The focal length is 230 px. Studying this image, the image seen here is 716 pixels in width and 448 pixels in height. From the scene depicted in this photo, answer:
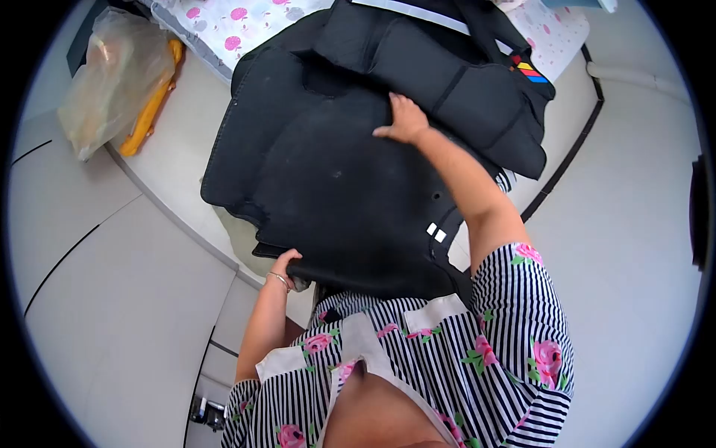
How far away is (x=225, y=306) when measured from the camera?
3.026 ft

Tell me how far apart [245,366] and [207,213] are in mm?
1043

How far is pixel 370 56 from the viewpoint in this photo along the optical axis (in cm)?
44.2

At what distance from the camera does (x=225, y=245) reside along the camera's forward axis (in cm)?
119.9

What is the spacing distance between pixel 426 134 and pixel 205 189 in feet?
1.808

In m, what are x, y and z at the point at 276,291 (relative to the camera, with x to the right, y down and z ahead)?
(-0.178, 0.172, 0.453)

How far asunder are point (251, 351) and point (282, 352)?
0.150m

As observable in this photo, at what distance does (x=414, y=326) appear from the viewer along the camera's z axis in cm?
24.9

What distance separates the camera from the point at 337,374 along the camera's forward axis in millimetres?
196

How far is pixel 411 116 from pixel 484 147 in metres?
0.282

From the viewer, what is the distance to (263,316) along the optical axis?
1.327 feet

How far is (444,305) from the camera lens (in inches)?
10.11

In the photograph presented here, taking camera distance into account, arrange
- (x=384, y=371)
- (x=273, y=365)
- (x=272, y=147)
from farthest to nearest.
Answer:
(x=272, y=147)
(x=273, y=365)
(x=384, y=371)

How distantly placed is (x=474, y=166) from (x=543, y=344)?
296 millimetres

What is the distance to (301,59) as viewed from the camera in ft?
1.546

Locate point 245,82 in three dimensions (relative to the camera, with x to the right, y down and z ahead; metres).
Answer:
(-0.274, -0.312, 0.442)

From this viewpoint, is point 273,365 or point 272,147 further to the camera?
point 272,147

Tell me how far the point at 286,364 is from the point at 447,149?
42.8cm

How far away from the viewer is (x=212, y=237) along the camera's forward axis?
1136 mm

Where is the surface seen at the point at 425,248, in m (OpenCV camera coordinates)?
(0.215, 0.116, 0.711)

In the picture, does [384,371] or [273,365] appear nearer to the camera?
[384,371]

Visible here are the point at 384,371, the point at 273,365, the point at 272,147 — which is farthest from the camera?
the point at 272,147
